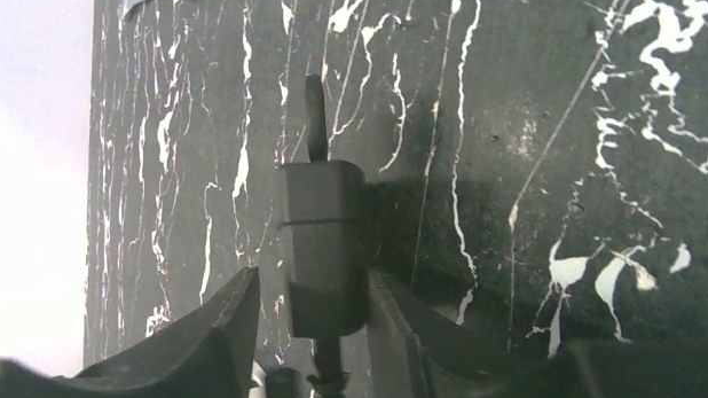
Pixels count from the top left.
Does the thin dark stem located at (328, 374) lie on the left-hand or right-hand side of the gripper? right
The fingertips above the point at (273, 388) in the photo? yes
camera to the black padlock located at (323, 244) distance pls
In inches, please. approximately 5.5 in
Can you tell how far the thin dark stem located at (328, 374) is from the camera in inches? approximately 5.6 in
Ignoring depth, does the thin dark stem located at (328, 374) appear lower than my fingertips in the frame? yes
